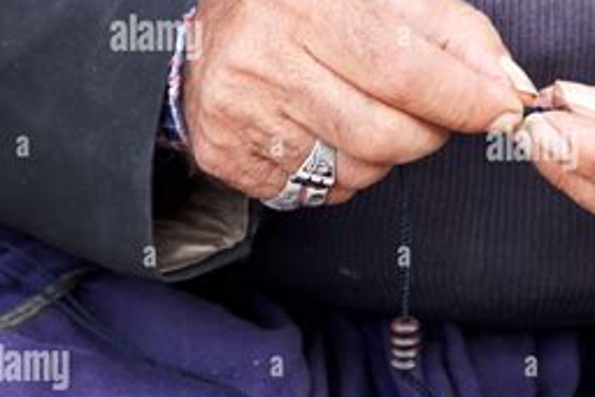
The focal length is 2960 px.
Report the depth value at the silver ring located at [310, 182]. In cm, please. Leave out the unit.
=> 99.2
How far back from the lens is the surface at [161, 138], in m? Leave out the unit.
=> 1.023
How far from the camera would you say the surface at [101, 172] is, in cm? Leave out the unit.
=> 100.4
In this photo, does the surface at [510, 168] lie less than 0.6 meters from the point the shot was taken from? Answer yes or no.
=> no
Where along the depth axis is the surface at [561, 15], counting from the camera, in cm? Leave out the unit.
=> 103.9
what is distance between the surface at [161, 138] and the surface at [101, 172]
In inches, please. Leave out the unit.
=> 1.1
